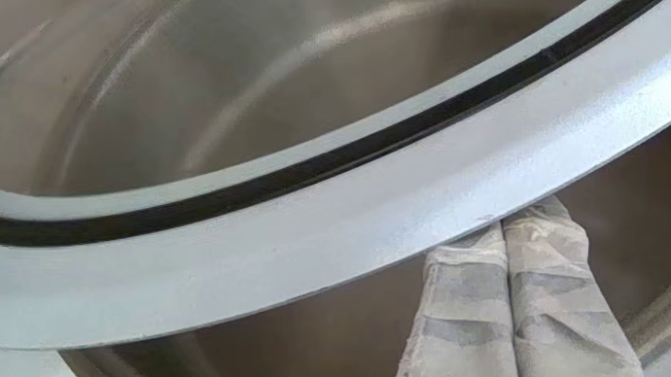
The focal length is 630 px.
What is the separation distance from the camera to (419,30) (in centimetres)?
38.9

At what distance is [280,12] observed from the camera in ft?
1.293

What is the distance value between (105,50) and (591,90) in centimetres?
28.3

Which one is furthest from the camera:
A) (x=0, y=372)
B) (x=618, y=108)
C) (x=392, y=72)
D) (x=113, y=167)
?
(x=392, y=72)

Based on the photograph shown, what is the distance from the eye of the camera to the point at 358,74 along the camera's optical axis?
391 mm

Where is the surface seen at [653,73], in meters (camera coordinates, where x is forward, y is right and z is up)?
(0.122, 0.065, 0.024)

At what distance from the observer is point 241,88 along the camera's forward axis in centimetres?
39.2

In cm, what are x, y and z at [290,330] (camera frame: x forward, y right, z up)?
(32.4, -2.2, -7.3)

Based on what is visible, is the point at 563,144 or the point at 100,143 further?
the point at 100,143

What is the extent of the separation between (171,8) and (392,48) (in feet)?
0.409

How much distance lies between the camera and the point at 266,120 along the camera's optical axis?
0.386 meters

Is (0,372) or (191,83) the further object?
(191,83)

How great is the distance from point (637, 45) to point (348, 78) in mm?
276

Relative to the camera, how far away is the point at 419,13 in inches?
15.49

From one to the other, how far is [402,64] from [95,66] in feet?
0.536

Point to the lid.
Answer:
(406, 192)

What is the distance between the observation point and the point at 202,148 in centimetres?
37.2

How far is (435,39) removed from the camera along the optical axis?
0.382 meters
